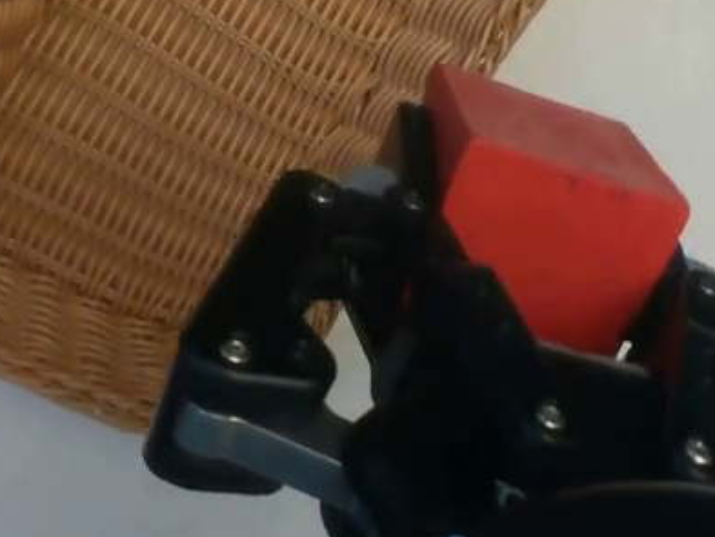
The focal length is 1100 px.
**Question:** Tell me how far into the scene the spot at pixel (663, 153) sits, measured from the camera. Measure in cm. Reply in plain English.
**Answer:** It's 53.3 cm away.

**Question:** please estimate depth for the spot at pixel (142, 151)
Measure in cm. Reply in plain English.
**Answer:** About 48.9 cm.

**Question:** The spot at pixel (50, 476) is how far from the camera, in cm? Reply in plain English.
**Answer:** Close to 55.0 cm.

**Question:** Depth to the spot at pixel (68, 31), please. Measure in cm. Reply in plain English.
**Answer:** I'd say 47.3 cm.

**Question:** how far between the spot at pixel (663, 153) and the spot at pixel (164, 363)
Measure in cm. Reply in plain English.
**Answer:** They're about 25.6 cm apart.

